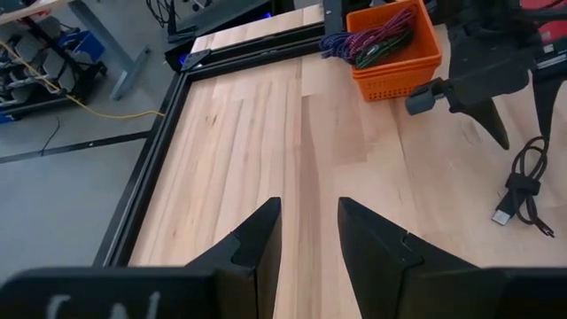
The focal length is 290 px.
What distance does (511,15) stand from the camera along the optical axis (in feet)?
0.797

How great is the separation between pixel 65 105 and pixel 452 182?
10.657 feet

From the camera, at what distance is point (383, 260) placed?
2.74 inches

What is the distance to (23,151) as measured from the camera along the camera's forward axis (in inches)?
94.62

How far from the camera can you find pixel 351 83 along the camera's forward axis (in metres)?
0.476

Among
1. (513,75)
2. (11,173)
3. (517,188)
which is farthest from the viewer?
(11,173)

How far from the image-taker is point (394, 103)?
0.425 m

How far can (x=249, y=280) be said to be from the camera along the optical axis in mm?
53

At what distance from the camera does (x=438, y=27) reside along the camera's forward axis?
494 millimetres

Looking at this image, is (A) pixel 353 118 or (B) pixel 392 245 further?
(A) pixel 353 118

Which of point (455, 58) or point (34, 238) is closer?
point (455, 58)

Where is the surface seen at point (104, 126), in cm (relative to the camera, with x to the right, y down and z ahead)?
(-145.0, -28.7, 228.1)

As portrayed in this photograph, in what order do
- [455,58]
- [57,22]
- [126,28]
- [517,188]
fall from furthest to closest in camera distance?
[126,28], [57,22], [517,188], [455,58]

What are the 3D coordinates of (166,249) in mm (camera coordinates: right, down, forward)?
(-166, 121, 396)

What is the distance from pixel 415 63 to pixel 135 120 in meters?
2.275

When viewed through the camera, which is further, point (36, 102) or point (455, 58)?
point (36, 102)

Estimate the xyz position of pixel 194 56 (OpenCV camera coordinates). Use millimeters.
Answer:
(-206, -238, 644)

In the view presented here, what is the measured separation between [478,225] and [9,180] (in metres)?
3.043

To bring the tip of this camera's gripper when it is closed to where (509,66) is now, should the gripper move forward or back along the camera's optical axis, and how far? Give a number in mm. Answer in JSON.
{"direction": "forward", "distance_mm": 116}

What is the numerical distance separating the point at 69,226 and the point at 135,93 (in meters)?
1.210

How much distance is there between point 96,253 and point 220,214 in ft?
5.086

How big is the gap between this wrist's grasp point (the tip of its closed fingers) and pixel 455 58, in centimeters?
23.7

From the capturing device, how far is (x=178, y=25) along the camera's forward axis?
3.950 ft

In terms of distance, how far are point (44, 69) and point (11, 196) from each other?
40.78 inches

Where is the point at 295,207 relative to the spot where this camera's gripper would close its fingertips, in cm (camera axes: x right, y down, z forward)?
(0.2, 4.0, 26.4)

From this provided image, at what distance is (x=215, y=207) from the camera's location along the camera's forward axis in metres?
0.412

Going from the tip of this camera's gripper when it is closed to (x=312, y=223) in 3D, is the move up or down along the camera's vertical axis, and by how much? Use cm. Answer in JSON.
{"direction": "down", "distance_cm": 5.7}
